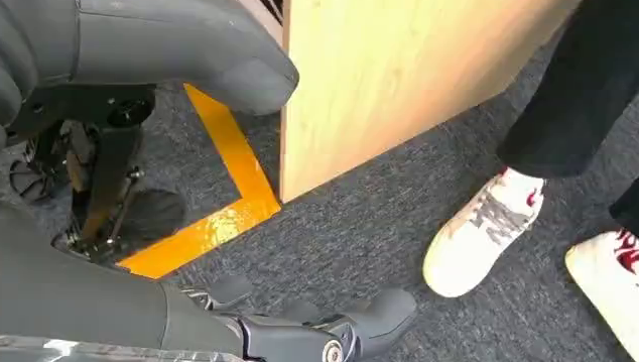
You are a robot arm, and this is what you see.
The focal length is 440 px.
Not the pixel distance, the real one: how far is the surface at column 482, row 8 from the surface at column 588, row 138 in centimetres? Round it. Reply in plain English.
The estimated distance from the surface at column 588, row 138 to the surface at column 482, row 8 is 26 cm.
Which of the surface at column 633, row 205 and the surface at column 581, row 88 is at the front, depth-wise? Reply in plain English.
Between the surface at column 633, row 205 and the surface at column 581, row 88, the one that comes first in depth is the surface at column 581, row 88.
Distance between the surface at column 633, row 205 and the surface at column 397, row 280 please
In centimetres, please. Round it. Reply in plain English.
The surface at column 397, row 280 lies at a distance from the surface at column 633, row 205 of about 43 cm.
